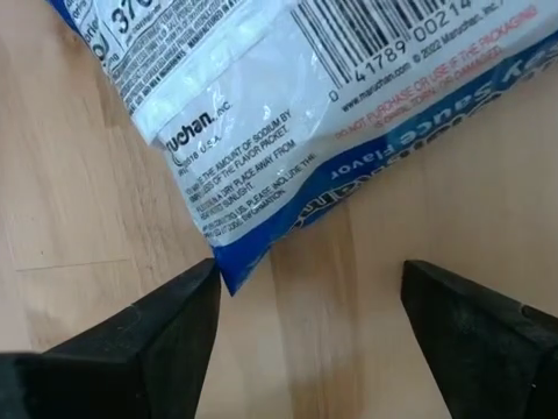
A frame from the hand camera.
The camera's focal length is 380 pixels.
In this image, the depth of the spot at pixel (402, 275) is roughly four inches.
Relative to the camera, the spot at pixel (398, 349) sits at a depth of four inches.
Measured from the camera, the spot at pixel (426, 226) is four inches away.
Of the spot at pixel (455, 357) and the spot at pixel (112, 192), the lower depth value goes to the spot at pixel (455, 357).
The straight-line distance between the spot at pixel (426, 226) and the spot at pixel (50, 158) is four inches.
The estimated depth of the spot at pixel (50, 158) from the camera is five inches.
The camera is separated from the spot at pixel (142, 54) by three inches.
